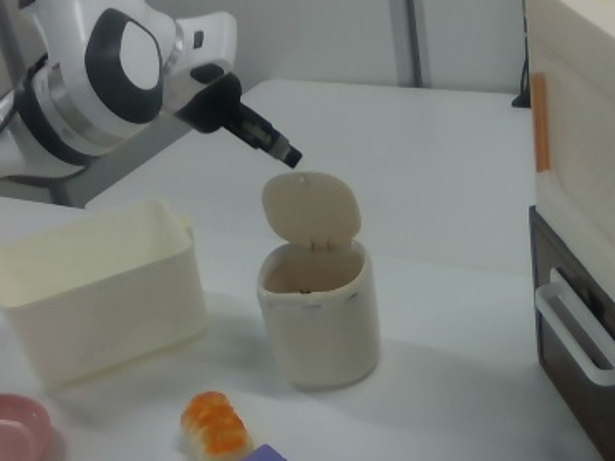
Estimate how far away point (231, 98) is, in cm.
107.7
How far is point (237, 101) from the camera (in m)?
1.084
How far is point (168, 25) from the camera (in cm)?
101.3
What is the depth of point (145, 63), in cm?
93.8
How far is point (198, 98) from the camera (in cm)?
105.7
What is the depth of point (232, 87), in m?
1.080
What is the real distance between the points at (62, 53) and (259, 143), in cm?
24.6
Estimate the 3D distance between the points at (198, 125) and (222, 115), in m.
0.030
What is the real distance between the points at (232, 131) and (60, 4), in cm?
24.8
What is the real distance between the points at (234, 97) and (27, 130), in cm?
23.0
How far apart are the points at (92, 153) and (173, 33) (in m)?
0.155
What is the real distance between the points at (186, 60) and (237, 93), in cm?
8.7
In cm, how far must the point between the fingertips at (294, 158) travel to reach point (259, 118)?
8.7
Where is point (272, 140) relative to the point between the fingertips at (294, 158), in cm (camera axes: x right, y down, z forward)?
-1.4, -0.5, -10.0
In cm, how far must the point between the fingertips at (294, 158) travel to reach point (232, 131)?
10.6
